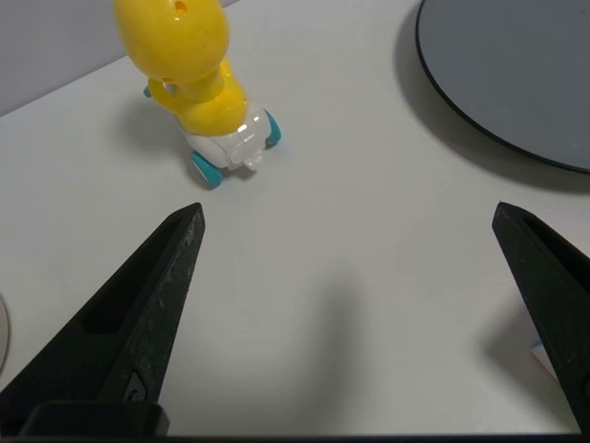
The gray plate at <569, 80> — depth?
26.0 centimetres.
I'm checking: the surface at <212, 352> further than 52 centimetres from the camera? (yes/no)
No.
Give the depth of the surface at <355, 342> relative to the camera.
21.3 centimetres.
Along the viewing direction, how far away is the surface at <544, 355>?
18.8 centimetres.
